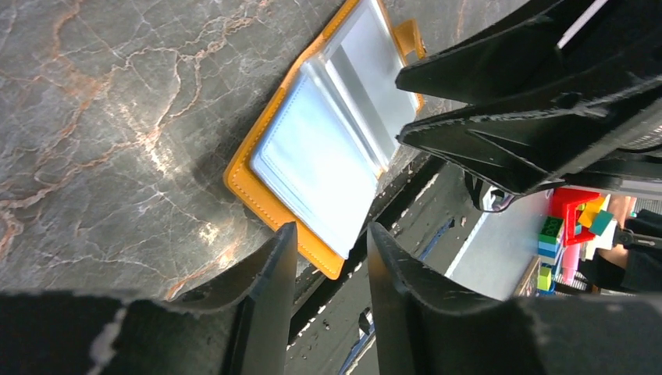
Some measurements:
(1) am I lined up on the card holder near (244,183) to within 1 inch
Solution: no
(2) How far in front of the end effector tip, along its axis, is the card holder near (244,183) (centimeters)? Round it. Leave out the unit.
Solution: 2
